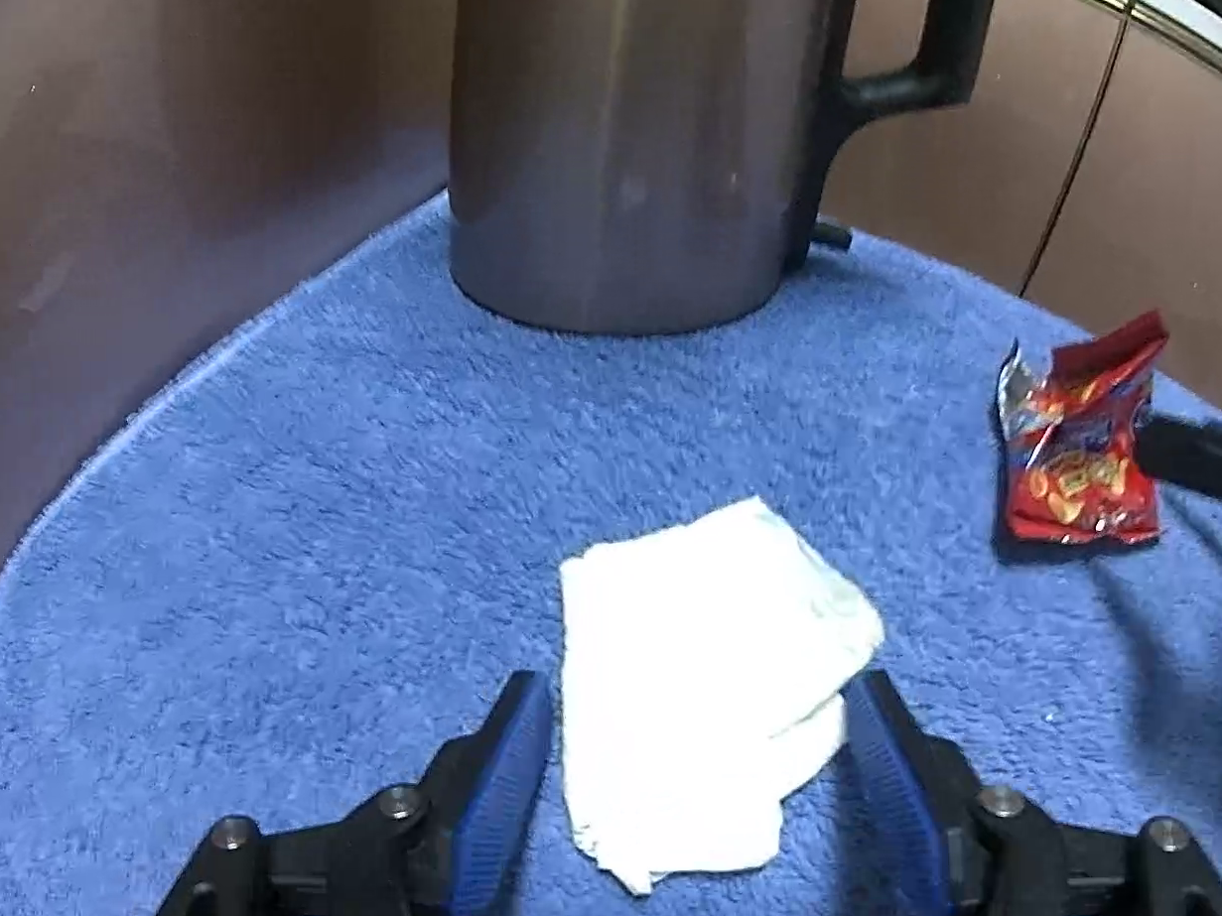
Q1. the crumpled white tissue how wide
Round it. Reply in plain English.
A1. That'd be about 0.07 meters.

